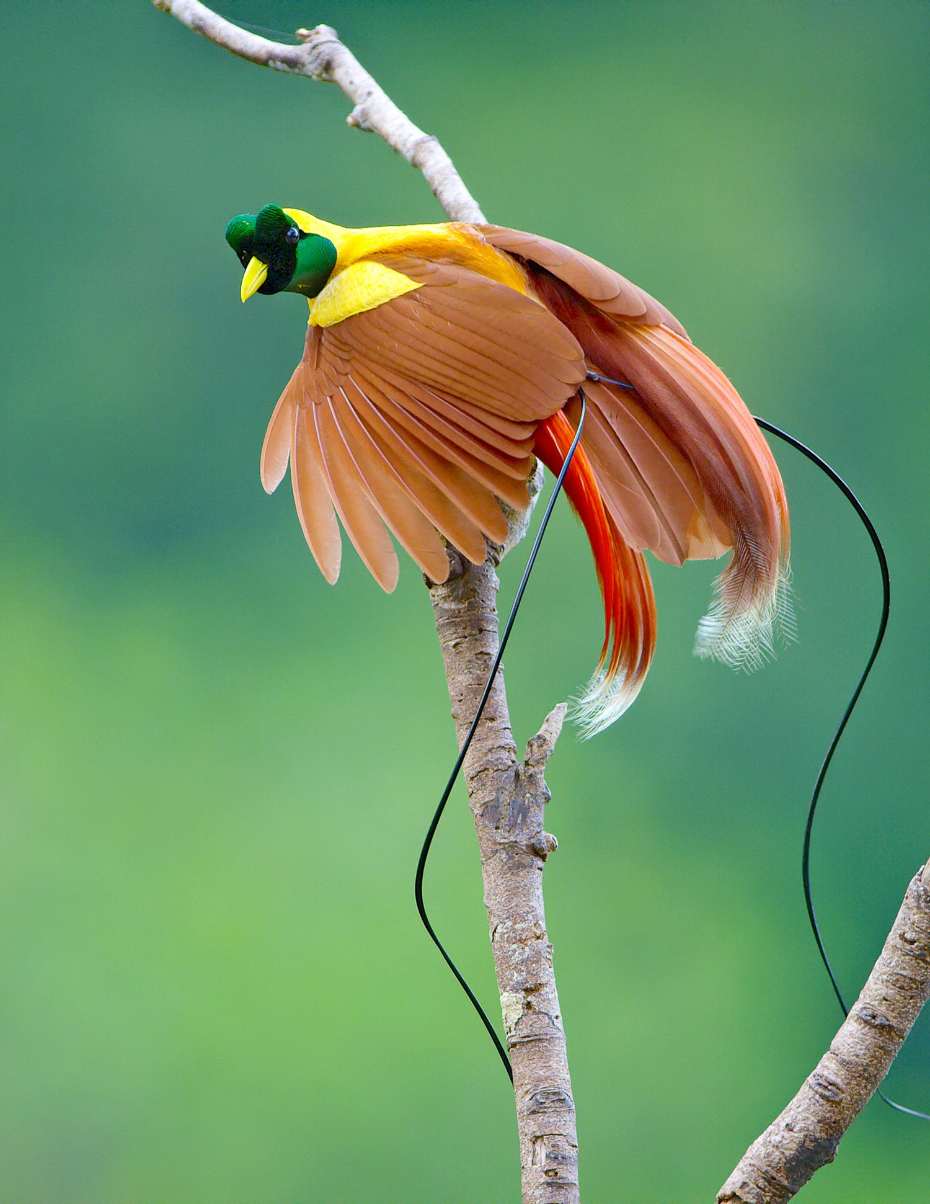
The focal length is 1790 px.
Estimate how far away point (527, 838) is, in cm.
70.8
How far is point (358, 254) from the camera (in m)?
0.80
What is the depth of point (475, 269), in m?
0.77
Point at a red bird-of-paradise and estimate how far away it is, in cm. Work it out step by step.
Pixel: (501, 402)
Edge pixels: (226, 239), (785, 580)
Apparent size = √((785 − 226)² + (580 − 239)²) = 655 px
Actual size ≈ 27.0 cm
Distance = focal length × actual size ÷ apparent size = 1790 × 27.0 ÷ 655 = 73.8 cm
